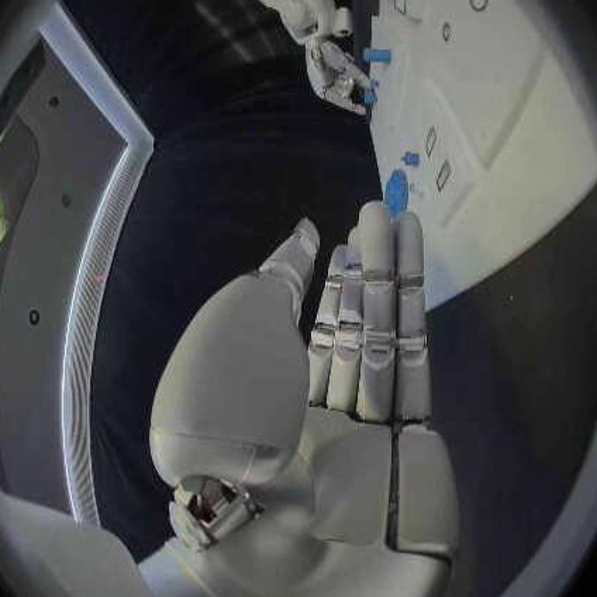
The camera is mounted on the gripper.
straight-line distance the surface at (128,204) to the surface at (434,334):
2125 mm
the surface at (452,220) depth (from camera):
126 mm
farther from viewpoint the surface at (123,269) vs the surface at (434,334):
The surface at (123,269)
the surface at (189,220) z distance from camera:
991 mm
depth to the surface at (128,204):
1236 mm
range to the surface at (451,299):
139 mm
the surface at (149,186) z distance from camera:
1231 mm
